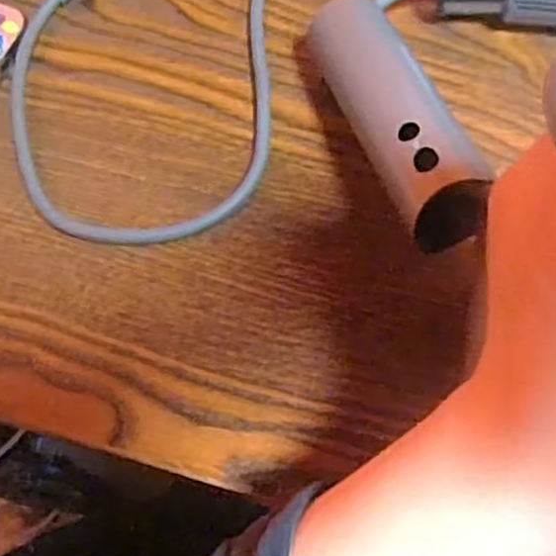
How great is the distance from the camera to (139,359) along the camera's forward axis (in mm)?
323

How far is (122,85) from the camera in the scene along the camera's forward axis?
37.3cm

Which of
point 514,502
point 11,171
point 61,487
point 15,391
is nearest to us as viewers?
point 514,502

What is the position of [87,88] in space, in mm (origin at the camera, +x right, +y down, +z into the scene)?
(-94, -94, 374)

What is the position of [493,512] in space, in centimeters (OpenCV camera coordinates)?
(5.3, 5.8, 18.9)

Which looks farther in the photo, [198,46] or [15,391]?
[198,46]

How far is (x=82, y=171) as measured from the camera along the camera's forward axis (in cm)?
35.8

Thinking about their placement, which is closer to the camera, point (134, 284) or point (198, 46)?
point (134, 284)

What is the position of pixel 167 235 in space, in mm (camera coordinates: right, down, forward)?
(-50, -19, 344)

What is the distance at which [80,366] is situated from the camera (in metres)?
0.33

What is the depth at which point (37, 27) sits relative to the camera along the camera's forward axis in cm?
38.5

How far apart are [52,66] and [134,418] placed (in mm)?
183

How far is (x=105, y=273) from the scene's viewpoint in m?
0.34

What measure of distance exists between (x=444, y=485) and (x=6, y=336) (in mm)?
211

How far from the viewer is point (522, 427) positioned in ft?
0.58

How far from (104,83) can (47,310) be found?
0.12 m

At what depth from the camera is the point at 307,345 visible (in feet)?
1.05

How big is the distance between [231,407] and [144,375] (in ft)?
0.13

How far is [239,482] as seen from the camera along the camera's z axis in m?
0.30

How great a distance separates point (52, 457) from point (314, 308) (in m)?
0.51

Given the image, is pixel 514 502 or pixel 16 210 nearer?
pixel 514 502

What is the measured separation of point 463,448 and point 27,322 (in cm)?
21.0

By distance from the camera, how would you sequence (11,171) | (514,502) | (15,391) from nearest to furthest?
(514,502) → (15,391) → (11,171)
